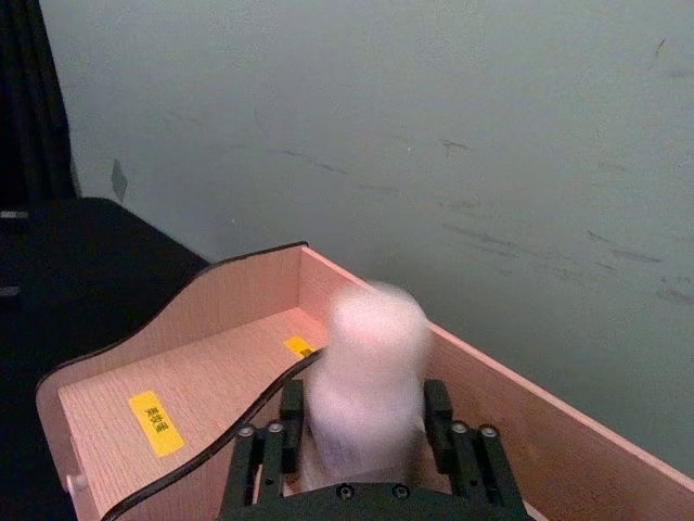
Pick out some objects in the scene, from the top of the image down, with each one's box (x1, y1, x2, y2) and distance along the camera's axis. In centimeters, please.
1. black curtain: [0, 0, 76, 205]; 80.4 cm
2. wooden shelf: [59, 308, 326, 516]; 26.1 cm
3. yellow label sticker: [284, 336, 314, 358]; 30.6 cm
4. yellow label sticker: [129, 391, 184, 457]; 22.8 cm

